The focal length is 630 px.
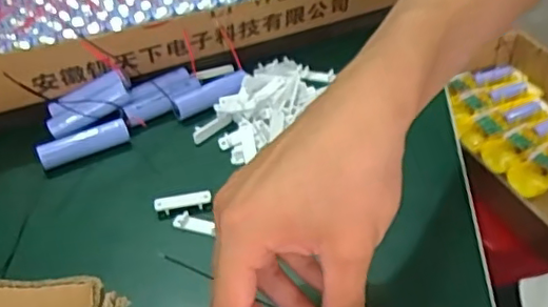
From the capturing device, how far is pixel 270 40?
1.819 feet

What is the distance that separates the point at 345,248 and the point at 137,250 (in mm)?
170

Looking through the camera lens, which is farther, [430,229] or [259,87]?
[259,87]

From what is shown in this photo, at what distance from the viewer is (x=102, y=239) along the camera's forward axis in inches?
16.25

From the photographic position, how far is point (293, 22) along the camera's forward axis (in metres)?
0.550

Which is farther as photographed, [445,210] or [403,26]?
[445,210]

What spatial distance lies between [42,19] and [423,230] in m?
0.339

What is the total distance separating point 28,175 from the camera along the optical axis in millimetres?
467

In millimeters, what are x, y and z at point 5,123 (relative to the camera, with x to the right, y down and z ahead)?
(-210, -24, 503)

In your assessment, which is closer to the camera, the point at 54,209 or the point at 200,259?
the point at 200,259

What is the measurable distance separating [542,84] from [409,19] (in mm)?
677

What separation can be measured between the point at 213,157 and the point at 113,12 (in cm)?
14.7

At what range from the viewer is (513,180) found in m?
0.800

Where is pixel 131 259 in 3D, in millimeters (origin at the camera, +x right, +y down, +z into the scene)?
(-90, 67, 399)

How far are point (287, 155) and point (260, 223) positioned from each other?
1.36 inches

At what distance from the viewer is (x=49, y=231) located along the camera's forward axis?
0.419 m

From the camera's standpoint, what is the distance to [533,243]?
2.354 feet

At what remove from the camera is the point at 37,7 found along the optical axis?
523 millimetres

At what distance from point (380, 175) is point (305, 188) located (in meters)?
0.035

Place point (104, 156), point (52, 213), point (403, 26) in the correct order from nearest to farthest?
1. point (403, 26)
2. point (52, 213)
3. point (104, 156)

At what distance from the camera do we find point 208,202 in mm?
423

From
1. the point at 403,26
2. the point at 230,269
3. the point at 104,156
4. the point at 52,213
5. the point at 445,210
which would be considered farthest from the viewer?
the point at 104,156

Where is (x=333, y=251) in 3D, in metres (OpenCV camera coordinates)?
(0.027, 0.045, 0.286)
